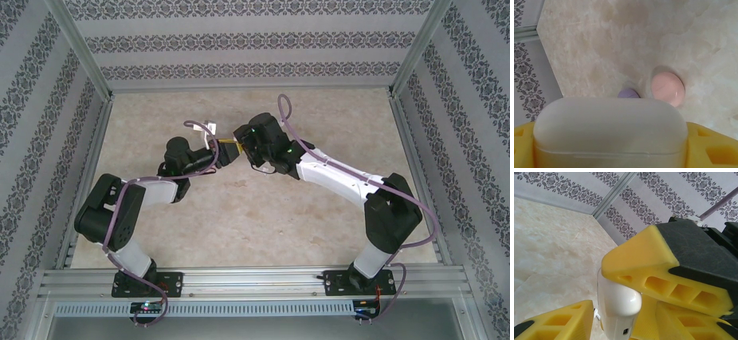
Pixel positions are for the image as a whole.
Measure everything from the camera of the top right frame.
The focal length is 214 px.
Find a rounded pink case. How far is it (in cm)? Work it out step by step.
Pixel: (667, 88)
Edges: (651, 80), (685, 94)
Apparent size = √((685 - 651)² + (94 - 80)²) = 37 px
Real size ≈ 4.8 cm
Depth = focal length · real size / apparent size = 214 · 4.8 / 37 = 27.8 cm
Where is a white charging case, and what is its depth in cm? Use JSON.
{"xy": [609, 141], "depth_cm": 6.8}
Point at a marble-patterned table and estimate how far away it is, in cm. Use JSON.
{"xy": [696, 5], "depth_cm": 24.1}
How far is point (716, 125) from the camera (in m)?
0.25
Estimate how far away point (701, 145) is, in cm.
7.1
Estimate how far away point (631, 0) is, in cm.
32.2
